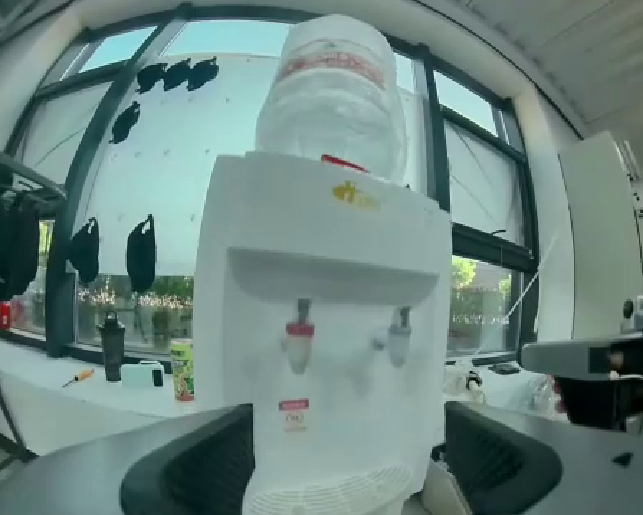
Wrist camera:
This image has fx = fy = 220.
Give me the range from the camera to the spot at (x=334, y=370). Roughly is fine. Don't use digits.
Twenty-two centimetres.
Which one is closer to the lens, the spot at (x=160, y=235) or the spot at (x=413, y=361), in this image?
The spot at (x=413, y=361).
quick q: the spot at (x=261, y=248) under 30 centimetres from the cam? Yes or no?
Yes.
